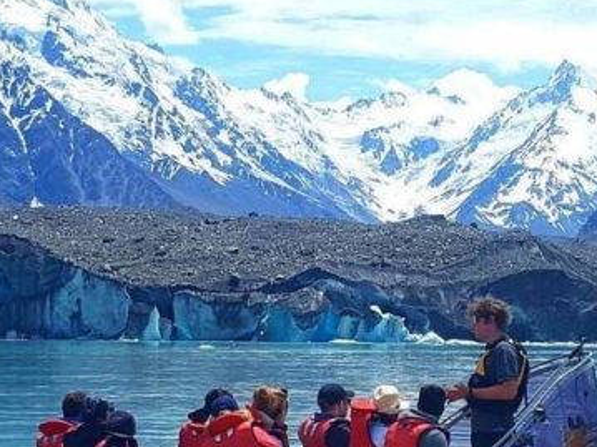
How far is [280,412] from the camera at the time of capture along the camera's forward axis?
1576 centimetres

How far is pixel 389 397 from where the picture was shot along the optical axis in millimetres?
15979

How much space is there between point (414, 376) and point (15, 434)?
3165cm

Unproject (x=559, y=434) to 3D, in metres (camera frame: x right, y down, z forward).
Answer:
(2.44, 1.97, 16.27)

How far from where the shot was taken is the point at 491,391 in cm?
1565

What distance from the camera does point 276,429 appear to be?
52.4ft

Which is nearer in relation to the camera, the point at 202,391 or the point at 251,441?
the point at 251,441

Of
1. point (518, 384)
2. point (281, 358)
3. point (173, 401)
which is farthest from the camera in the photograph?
point (281, 358)

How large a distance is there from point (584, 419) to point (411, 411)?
5.84ft

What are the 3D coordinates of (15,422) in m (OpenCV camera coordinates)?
(-5.86, 4.14, 35.92)

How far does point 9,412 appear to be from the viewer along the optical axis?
3902cm

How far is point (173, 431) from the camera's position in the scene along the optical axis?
33696 mm

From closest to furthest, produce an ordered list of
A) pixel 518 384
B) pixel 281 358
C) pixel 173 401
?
pixel 518 384
pixel 173 401
pixel 281 358

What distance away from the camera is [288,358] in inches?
3141

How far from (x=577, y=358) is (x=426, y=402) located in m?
1.53

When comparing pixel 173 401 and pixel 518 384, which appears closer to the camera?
pixel 518 384

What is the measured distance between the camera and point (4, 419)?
36.8 metres

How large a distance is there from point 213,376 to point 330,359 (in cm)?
1921

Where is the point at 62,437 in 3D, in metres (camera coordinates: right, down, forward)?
(-2.11, 1.92, 15.51)

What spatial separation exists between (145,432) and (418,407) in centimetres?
1757

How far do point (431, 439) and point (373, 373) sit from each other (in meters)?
49.5

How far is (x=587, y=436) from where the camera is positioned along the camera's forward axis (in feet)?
54.7
